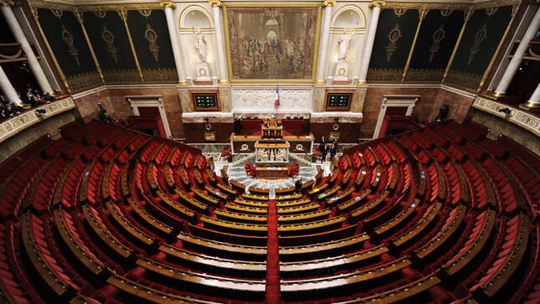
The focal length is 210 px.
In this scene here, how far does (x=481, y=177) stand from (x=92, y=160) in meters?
14.6

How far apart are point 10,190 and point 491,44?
2047cm

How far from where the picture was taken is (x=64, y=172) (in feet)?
23.4

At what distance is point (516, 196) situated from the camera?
578 cm

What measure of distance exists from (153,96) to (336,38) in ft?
39.8

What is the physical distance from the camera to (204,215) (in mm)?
6586

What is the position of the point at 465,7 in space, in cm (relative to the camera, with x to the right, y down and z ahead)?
(1085, -797, 1136)

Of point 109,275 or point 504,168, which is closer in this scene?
point 109,275

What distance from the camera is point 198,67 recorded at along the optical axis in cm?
1273

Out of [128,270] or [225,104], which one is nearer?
[128,270]

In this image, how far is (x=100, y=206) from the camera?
5922mm

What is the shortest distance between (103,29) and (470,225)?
1847 centimetres

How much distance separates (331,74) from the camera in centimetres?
1309

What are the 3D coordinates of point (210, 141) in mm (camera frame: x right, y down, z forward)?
(-4115, -754, 14203)

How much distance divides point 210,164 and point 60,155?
5.98 m

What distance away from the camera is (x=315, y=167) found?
1223 cm

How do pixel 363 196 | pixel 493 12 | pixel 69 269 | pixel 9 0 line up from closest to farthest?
pixel 69 269 < pixel 363 196 < pixel 9 0 < pixel 493 12

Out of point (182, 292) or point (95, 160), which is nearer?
point (182, 292)

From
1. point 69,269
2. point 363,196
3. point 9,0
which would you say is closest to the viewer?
point 69,269

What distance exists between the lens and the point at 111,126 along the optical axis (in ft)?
38.8

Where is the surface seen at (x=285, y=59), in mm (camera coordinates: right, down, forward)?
(987, -5765, 12727)

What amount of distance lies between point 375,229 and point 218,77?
38.9 ft

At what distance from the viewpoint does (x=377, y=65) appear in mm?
12820
